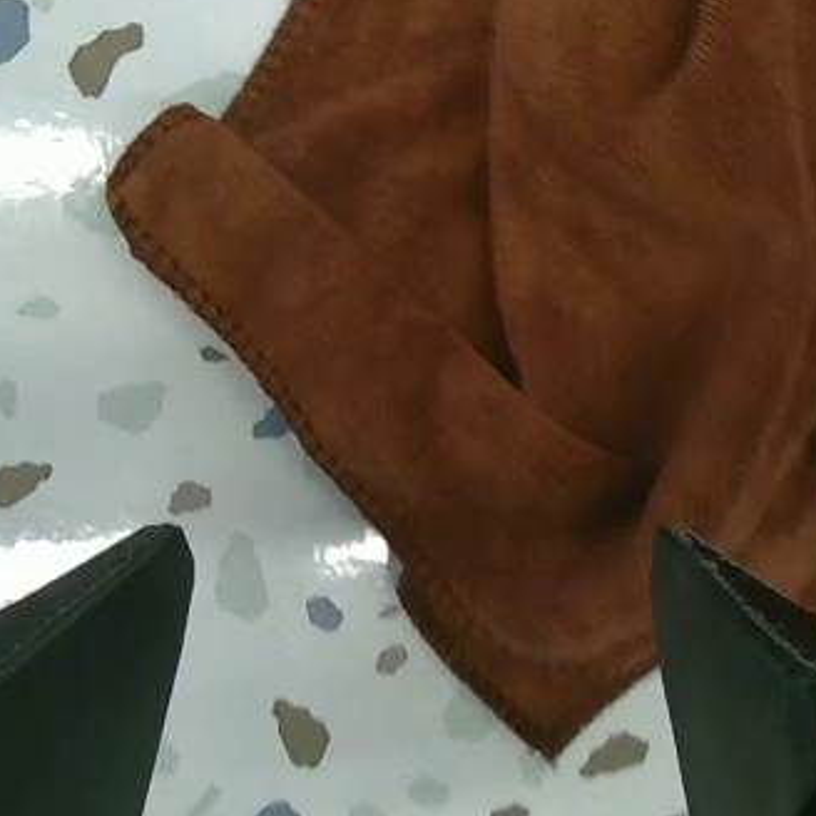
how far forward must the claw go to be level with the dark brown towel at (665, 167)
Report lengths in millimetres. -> 79
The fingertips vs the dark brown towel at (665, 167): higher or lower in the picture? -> lower
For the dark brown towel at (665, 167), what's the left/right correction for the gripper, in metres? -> right: 0.047
